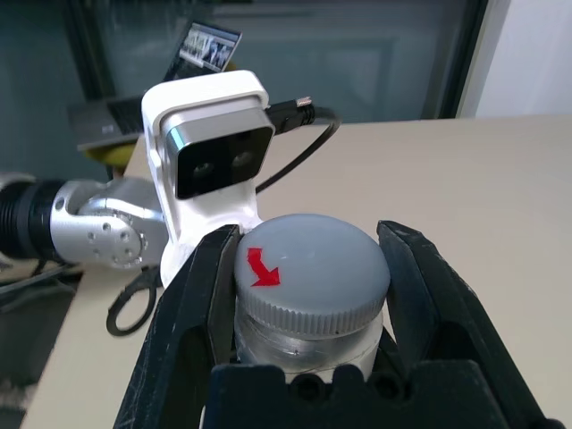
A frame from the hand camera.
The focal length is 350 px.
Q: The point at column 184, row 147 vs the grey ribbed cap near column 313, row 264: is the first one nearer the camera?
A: No
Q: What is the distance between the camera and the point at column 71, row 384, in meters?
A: Approx. 0.262 meters
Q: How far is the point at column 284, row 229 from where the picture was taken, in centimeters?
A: Approx. 12.0 centimeters
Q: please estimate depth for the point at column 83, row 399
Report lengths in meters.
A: Approx. 0.252 meters
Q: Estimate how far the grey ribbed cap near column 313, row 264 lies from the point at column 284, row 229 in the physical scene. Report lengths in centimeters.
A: Approx. 1.8 centimeters
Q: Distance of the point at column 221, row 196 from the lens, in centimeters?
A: Approx. 17.0 centimeters
